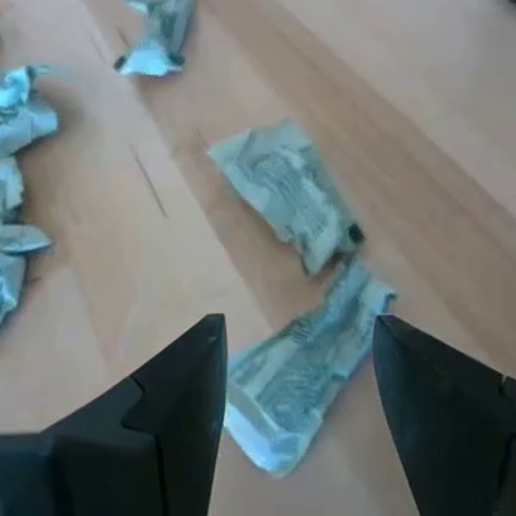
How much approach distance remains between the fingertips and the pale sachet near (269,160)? 5.6 centimetres.
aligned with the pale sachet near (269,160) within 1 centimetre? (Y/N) N.
